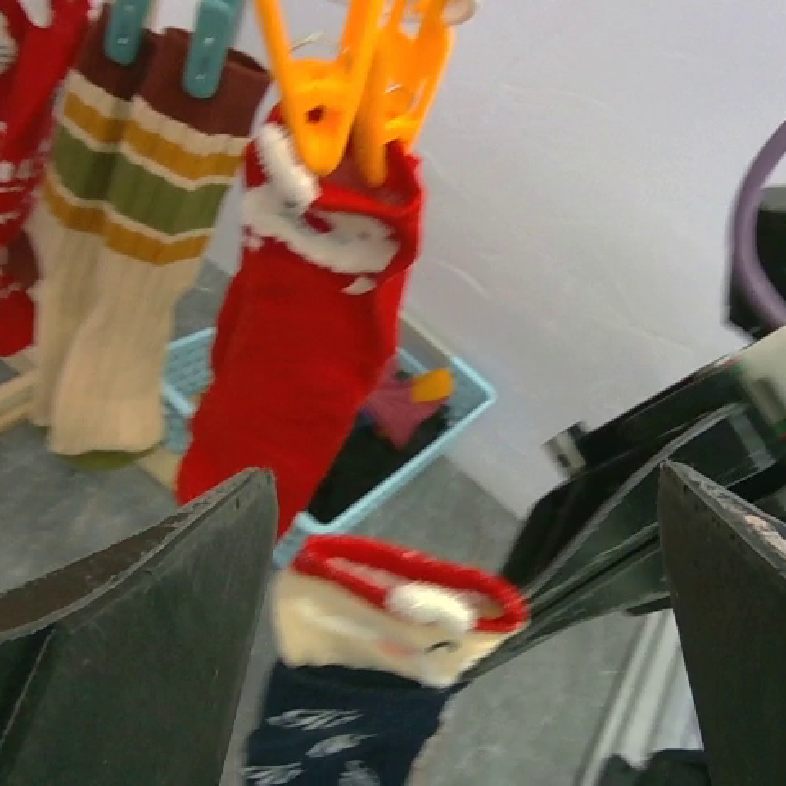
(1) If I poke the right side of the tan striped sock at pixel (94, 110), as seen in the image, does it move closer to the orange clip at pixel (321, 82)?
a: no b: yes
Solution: a
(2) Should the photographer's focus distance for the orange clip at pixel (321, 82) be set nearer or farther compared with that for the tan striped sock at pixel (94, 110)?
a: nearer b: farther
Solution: a
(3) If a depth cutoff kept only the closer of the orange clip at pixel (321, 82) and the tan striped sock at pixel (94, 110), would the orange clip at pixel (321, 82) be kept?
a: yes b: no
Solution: a
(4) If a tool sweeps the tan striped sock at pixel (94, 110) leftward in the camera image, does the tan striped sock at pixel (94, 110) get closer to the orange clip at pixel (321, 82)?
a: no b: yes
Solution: a
